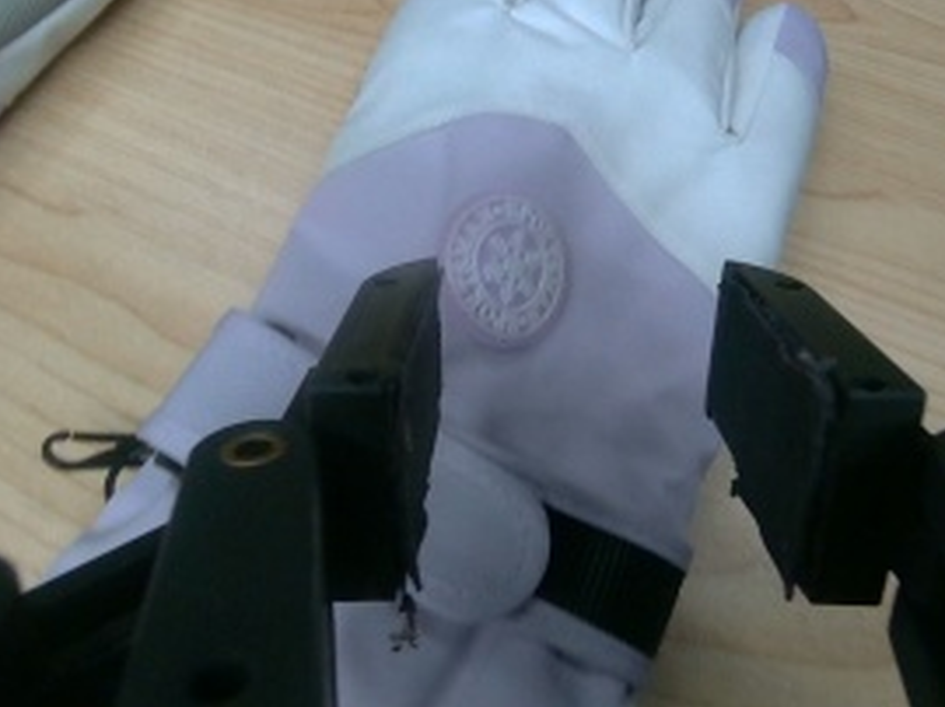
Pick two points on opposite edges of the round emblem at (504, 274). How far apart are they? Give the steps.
Actual span ≈ 2.9 cm
Opposite edges: (504, 197), (504, 341)
Span in the image = 341 - 197 = 144 px
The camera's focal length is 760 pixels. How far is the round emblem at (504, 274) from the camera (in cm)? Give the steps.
Depth = focal length × actual span / span in the image = 760 × 2.9 / 144 = 15.3 cm
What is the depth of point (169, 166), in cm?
19.4
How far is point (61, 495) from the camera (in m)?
0.159
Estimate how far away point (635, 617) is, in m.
0.137
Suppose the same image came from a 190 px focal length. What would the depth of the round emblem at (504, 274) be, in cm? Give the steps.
Depth = focal length × actual span / span in the image = 190 × 2.9 / 144 = 3.8 cm
